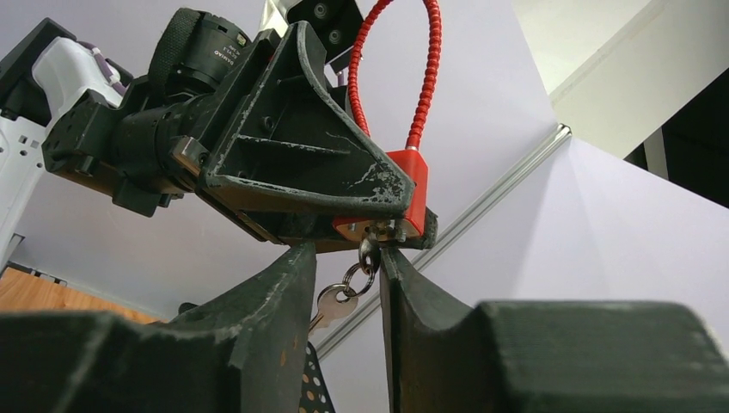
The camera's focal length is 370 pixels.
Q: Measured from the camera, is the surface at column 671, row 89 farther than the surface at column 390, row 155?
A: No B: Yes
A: B
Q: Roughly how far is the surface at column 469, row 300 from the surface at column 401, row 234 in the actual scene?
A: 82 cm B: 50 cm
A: A
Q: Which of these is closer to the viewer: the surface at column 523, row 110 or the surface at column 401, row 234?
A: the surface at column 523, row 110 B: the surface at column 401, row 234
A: B
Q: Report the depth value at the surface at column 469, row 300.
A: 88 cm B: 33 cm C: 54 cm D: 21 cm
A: A
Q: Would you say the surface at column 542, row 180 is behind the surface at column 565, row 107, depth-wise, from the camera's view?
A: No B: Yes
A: A
